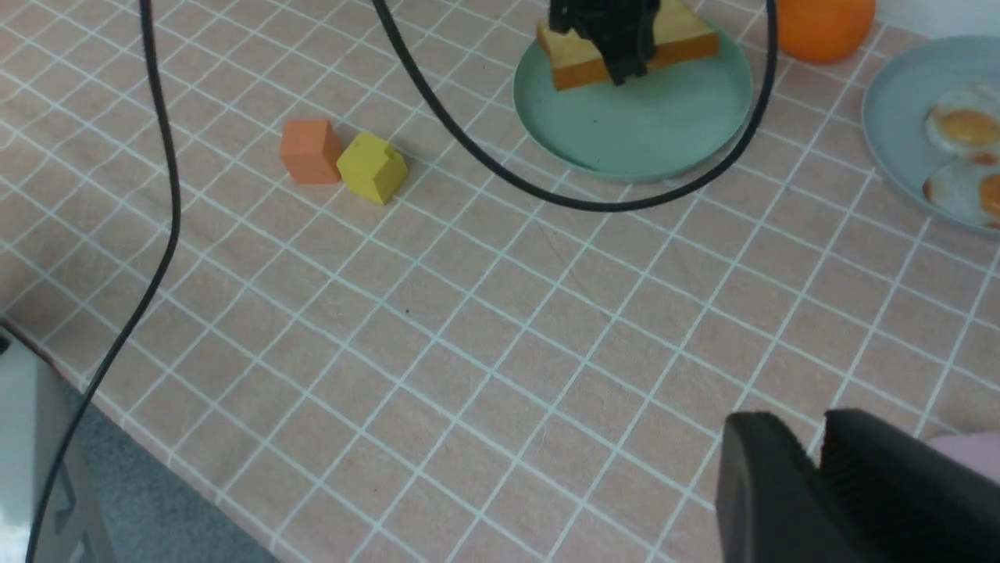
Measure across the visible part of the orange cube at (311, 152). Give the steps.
Physical size ≈ 4.9 cm
Edges: (311, 120), (311, 184)
Size in pixels = 184 - 120 = 64 px
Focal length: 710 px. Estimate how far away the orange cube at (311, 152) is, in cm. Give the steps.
Depth = focal length × physical size / size in pixels = 710 × 4.9 / 64 = 54.4 cm
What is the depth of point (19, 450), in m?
0.463
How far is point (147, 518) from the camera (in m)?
1.175
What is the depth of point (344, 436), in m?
0.461
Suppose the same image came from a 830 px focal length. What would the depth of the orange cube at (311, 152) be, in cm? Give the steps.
Depth = focal length × physical size / size in pixels = 830 × 4.9 / 64 = 63.5 cm
